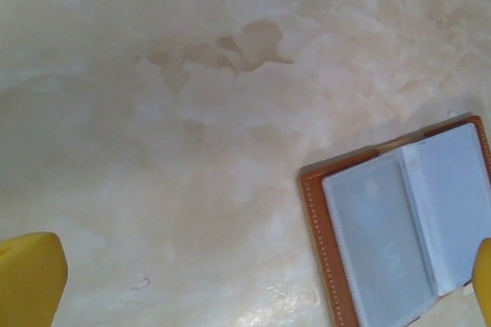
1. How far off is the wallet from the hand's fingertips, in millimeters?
174
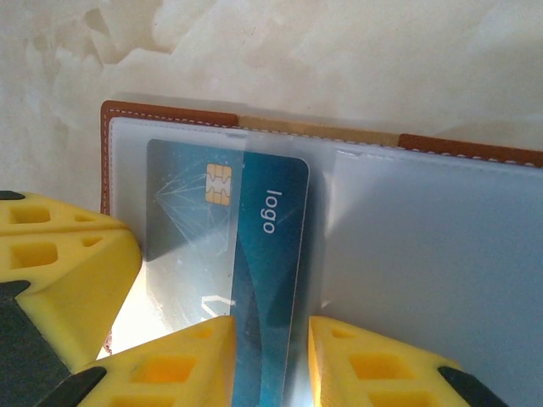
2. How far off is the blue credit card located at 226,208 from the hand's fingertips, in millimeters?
37
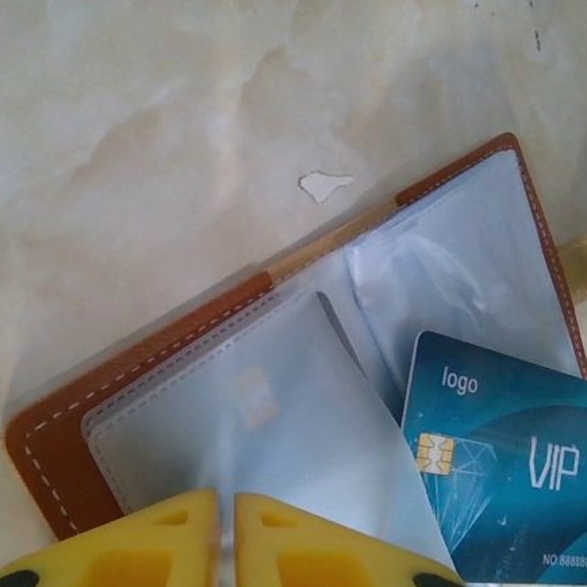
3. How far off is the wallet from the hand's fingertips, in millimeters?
35
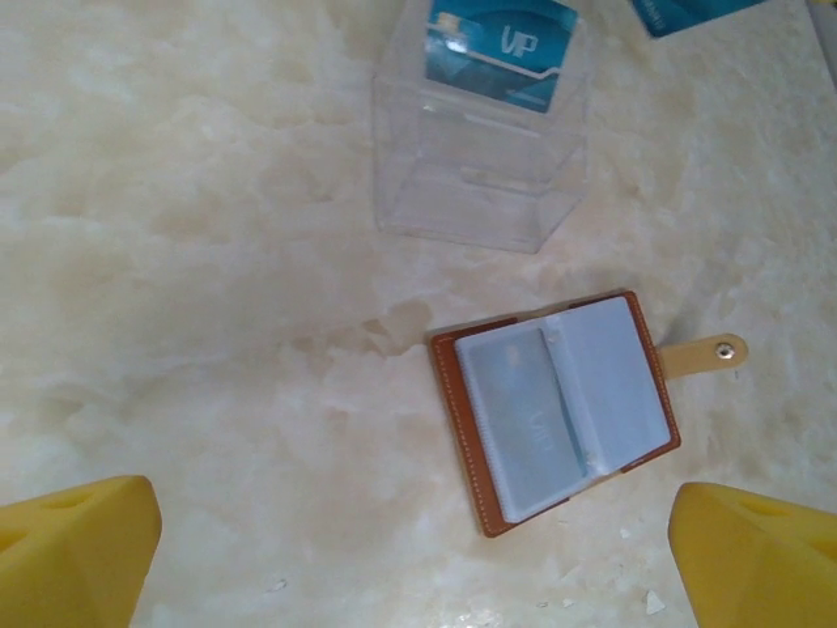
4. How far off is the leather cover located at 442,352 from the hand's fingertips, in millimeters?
171
